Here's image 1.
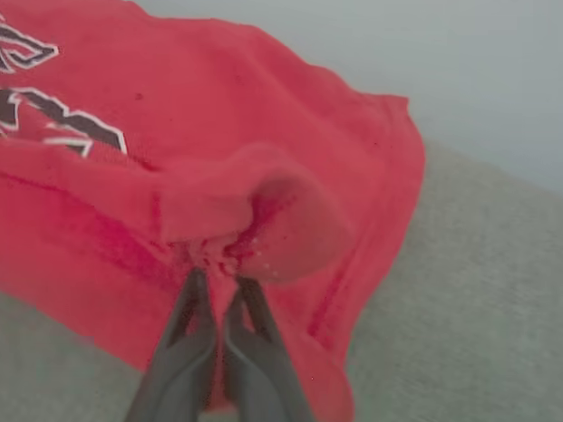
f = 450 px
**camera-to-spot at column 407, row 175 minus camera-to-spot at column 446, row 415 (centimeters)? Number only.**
4.9

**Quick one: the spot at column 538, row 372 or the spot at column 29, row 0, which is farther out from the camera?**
spot at column 29, row 0

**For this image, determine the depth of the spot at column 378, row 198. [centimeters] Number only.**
23.9

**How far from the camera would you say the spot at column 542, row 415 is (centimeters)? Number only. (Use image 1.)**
21.4

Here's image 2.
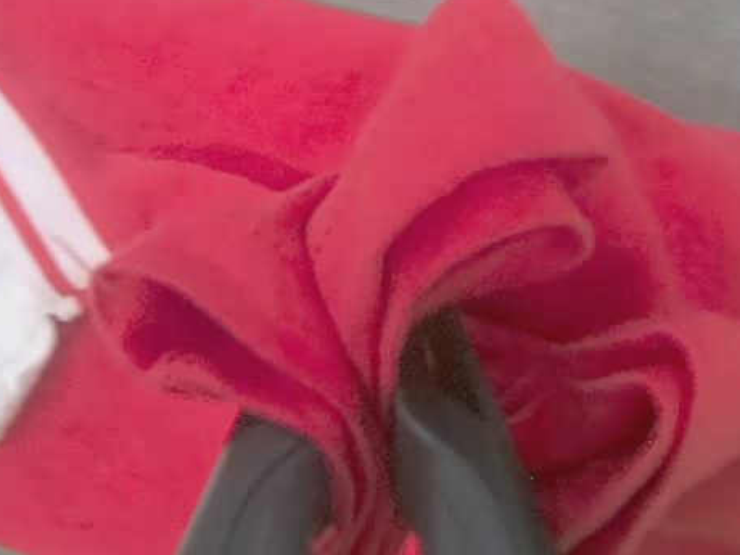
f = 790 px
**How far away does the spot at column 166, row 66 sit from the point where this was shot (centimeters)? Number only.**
19.1

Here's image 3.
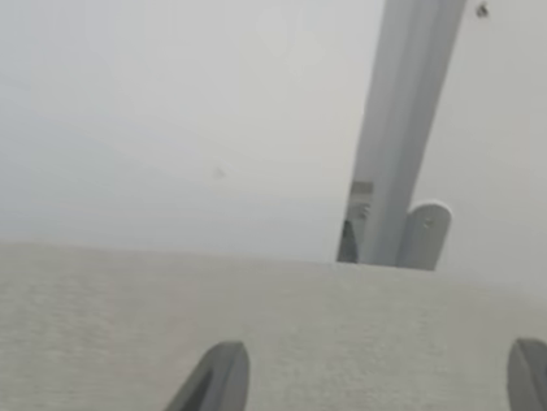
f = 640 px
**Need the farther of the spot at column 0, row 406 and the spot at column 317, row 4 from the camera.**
spot at column 317, row 4

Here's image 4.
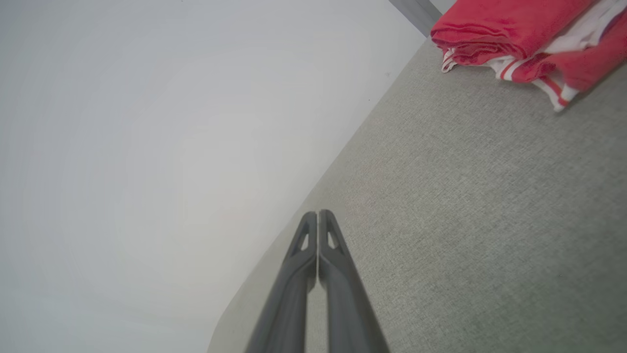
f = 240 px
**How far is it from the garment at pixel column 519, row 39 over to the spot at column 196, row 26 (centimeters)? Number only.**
43.5

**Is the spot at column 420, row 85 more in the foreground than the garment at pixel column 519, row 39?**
No

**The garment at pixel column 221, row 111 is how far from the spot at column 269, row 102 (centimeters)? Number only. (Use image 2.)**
1.3

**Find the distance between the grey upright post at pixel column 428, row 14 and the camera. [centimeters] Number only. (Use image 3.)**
51.3

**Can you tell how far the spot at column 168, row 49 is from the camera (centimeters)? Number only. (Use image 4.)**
39.4

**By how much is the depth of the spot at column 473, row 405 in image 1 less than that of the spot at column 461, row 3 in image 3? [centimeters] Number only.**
30.1

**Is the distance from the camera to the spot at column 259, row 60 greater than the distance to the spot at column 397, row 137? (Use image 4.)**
Yes

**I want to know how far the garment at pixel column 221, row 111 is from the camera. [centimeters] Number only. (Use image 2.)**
18.7

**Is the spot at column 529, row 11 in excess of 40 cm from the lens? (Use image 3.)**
Yes

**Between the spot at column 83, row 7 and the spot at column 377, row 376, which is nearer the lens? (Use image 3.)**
spot at column 377, row 376

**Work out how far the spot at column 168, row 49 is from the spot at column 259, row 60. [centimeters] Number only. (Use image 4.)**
14.9

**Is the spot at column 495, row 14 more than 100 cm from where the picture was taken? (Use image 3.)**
No

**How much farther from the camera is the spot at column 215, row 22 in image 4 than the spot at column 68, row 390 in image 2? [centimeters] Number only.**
19.7

